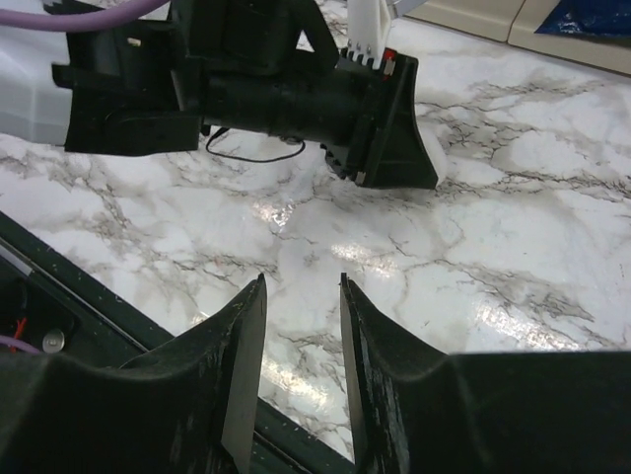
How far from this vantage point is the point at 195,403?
0.224 feet

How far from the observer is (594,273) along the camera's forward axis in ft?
1.08

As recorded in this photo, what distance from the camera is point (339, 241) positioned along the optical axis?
1.289ft

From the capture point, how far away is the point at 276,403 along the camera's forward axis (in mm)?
368

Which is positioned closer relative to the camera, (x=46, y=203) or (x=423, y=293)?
(x=423, y=293)

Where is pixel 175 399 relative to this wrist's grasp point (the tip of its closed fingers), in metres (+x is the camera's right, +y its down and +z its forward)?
(-0.016, 0.005, -0.090)

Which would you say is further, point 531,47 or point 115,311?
point 115,311

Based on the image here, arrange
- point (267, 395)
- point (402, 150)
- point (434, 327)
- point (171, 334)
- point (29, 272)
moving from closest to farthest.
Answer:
point (402, 150), point (434, 327), point (267, 395), point (171, 334), point (29, 272)

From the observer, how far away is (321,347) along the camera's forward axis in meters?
0.37

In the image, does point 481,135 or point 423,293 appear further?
point 481,135

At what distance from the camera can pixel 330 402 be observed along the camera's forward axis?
1.169 feet

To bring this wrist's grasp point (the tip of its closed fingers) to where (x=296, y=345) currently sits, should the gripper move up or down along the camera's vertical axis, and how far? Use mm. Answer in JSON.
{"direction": "down", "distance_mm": 84}

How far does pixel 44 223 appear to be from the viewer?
50.0 cm

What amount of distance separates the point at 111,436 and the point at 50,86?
210 millimetres

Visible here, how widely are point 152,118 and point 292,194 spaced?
0.684 ft

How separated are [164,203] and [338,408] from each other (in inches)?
11.86

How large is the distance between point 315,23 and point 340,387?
295mm

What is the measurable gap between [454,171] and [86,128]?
0.31 meters

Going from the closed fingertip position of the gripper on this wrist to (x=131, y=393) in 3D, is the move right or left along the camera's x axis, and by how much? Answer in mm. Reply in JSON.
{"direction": "left", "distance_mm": 16}

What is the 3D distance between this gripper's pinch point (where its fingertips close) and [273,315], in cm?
25.1

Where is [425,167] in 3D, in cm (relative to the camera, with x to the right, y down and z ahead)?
(9.1, -6.1, 33.0)

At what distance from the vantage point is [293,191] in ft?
1.38

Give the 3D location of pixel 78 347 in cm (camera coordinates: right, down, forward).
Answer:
(-27.5, 12.4, 44.0)

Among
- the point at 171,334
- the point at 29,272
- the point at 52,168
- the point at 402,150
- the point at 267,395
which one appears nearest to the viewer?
the point at 402,150

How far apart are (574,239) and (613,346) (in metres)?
0.09

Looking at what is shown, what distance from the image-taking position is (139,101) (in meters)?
0.22

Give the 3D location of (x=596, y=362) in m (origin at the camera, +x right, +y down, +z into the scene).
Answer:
(0.024, 0.011, 0.034)
